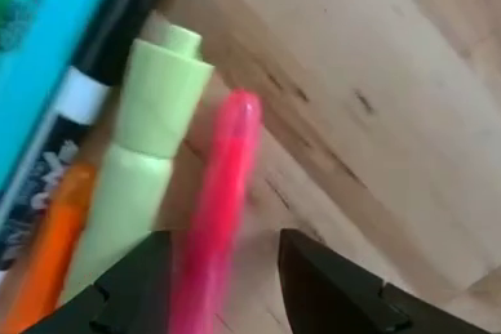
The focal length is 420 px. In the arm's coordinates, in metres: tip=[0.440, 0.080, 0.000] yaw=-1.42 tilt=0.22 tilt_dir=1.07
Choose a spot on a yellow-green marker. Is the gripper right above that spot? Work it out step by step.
Yellow-green marker: pixel (137, 147)
Going straight down, the gripper lands at: (229, 245)
Offset right in the picture ~ -0.021 m
Offset up in the picture ~ 0.027 m
Picture right, in the arm's axes = (cos(yaw), sin(yaw)) = (cos(-1.42), sin(-1.42)) = (0.150, -0.989)
Picture up, in the arm's axes = (-sin(yaw), cos(yaw)) = (0.989, 0.150)
Move = offset right * picture right + offset up * picture up = -0.021 * (0.150, -0.989) + 0.027 * (0.989, 0.150) = (0.024, 0.025) m
Target = tip + move = (0.440, 0.080) + (0.024, 0.025) = (0.464, 0.105) m
Length of the move = sqrt(0.024**2 + 0.025**2) = 0.035 m
Lined up (within 0.02 m)? 0.035 >= 0.02, so no
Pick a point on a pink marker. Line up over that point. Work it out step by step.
Pink marker: pixel (213, 200)
Going straight down, the gripper lands at: (229, 245)
Offset right in the picture ~ -0.004 m
Offset up in the picture ~ 0.013 m
Picture right, in the arm's axes = (cos(yaw), sin(yaw)) = (cos(-1.42), sin(-1.42)) = (0.150, -0.989)
Picture up, in the arm's axes = (-sin(yaw), cos(yaw)) = (0.989, 0.150)
Move = offset right * picture right + offset up * picture up = -0.004 * (0.150, -0.989) + 0.013 * (0.989, 0.150) = (0.012, 0.006) m
Target = tip + move = (0.440, 0.080) + (0.012, 0.006) = (0.452, 0.086) m
Length of the move = sqrt(0.012**2 + 0.006**2) = 0.013 m
Lined up before the move (within 0.02 m)? 0.013 < 0.02, so yes
